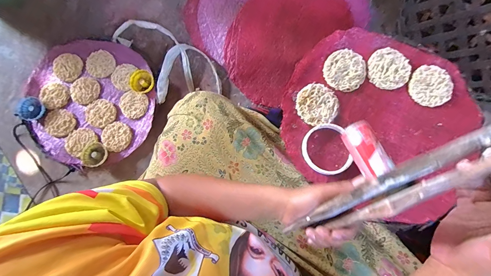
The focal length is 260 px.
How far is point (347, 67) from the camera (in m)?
0.477
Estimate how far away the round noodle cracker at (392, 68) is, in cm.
48.1
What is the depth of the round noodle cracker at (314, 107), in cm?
46.8
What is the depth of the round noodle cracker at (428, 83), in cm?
47.2
